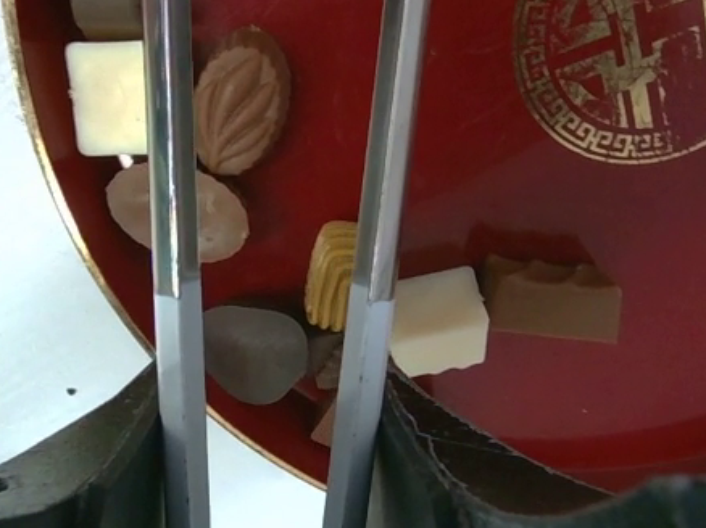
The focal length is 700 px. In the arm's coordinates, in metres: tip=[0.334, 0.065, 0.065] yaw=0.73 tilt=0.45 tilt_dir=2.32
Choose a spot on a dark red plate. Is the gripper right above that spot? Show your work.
Dark red plate: pixel (692, 127)
Spot straight below the gripper: (275, 257)
Gap right in the image ~ 0.108 m
Gap up in the image ~ 0.038 m
Image right, in the arm's axes = (cos(yaw), sin(yaw)) = (cos(0.73), sin(0.73)) = (0.745, 0.667)
Image up, in the arm's axes = (-sin(yaw), cos(yaw)) = (-0.667, 0.745)
Move = gap right * image right + gap up * image up = 0.108 * (0.745, 0.667) + 0.038 * (-0.667, 0.745) = (0.055, 0.100) m
Target = tip + move = (0.334, 0.065) + (0.055, 0.100) = (0.389, 0.165) m
Distance to move = sqrt(0.055**2 + 0.100**2) = 0.114 m
Lined up (within 0.02 m)? 0.114 >= 0.02, so no
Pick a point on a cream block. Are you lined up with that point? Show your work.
Cream block: pixel (440, 329)
Spot straight below the gripper: (275, 257)
Gap right in the image ~ 0.044 m
Gap up in the image ~ -0.011 m
Image right, in the arm's axes = (cos(yaw), sin(yaw)) = (cos(0.73), sin(0.73)) = (0.745, 0.667)
Image up, in the arm's axes = (-sin(yaw), cos(yaw)) = (-0.667, 0.745)
Move = gap right * image right + gap up * image up = 0.044 * (0.745, 0.667) + (-0.011) * (-0.667, 0.745) = (0.040, 0.021) m
Target = tip + move = (0.334, 0.065) + (0.040, 0.021) = (0.374, 0.086) m
Distance to move = sqrt(0.040**2 + 0.021**2) = 0.045 m
Lined up (within 0.02 m)? 0.045 >= 0.02, so no
